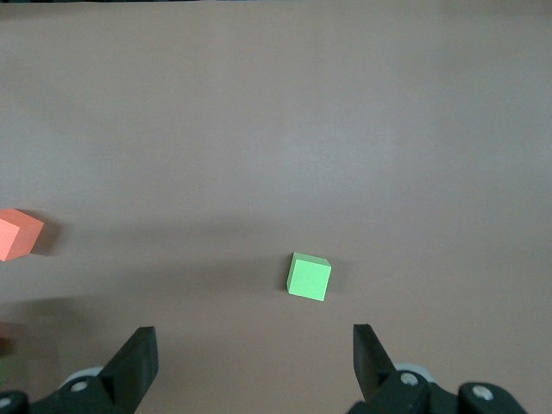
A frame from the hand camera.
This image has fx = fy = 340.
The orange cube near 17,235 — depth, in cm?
53.1 centimeters
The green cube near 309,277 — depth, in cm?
54.9 centimeters
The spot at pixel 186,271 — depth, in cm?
60.4 centimeters
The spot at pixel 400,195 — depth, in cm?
60.6 centimeters
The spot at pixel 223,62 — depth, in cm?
58.2 centimeters
